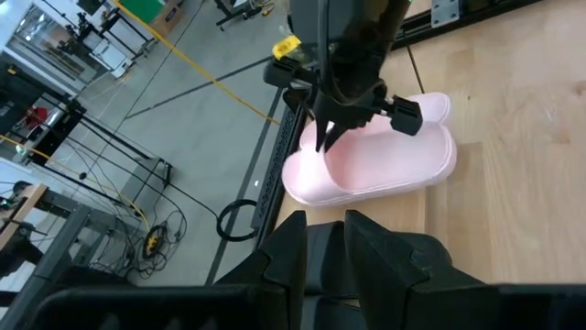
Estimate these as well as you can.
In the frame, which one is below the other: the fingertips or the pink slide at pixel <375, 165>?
the fingertips
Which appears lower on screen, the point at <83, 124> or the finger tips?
the finger tips
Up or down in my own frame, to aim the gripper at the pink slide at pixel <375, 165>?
down
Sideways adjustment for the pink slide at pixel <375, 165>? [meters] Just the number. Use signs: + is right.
0.105
